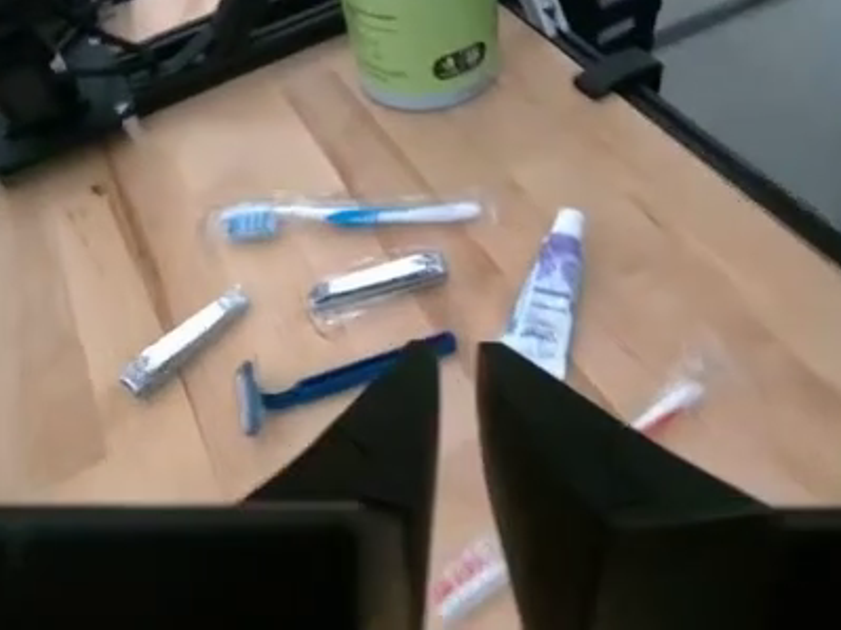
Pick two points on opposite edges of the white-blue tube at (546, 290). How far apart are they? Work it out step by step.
Physical span ≈ 2.8 cm
Endpoints: (523, 287), (577, 296)
Span in the image = sqrt((577 - 523)^2 + (296 - 287)^2) = 55 px
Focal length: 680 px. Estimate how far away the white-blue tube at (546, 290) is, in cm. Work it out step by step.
Distance from the camera = focal length * physical span / span in the image = 680 * 2.8 / 55 = 34.6 cm
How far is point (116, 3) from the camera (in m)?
0.639
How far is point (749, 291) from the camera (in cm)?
35.8
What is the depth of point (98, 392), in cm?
37.3
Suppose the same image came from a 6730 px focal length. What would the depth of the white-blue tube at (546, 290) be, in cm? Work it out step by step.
Distance from the camera = focal length * physical span / span in the image = 6730 * 2.8 / 55 = 342.6 cm
